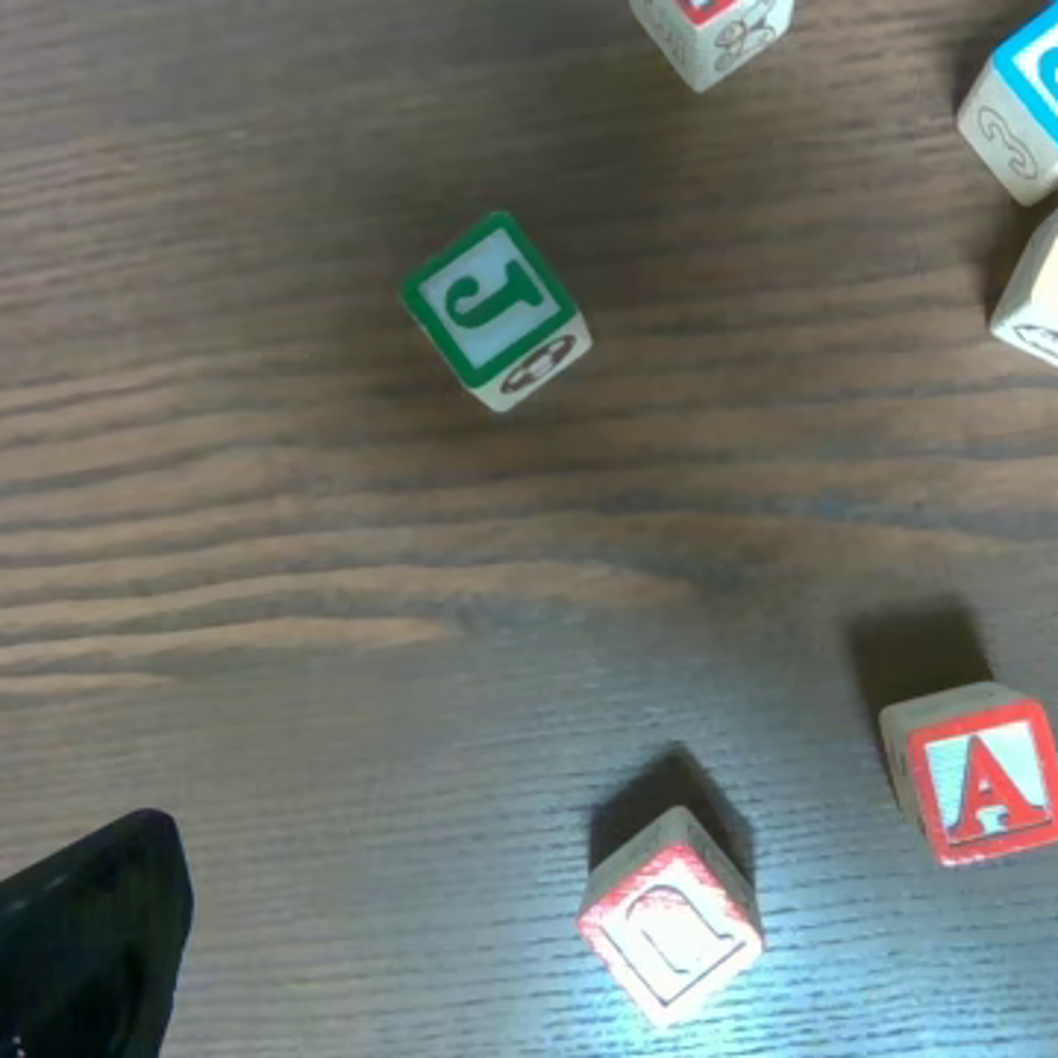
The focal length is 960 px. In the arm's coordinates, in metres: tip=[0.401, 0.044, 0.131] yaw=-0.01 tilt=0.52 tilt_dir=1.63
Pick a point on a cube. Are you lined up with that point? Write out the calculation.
Cube: at (980, 780)
Spot straight below the gripper: (657, 707)
Error right in the image ≈ 0.068 m
Error up in the image ≈ -0.010 m
Image right, in the arm's axes = (cos(yaw), sin(yaw)) = (cos(-0.01), sin(-0.01)) = (1.000, -0.010)
Image up, in the arm's axes = (-sin(yaw), cos(yaw)) = (0.010, 1.000)
Move = error right × image right + error up × image up = 0.068 × (1.000, -0.010) + (-0.010) × (0.010, 1.000) = (0.068, -0.011) m
Goal = tip + move = (0.401, 0.044) + (0.068, -0.011) = (0.469, 0.033) m
Distance to move = √(0.068² + (-0.011)²) = 0.069 m
Lined up (within 0.02 m)? 0.069 ≥ 0.02, so no
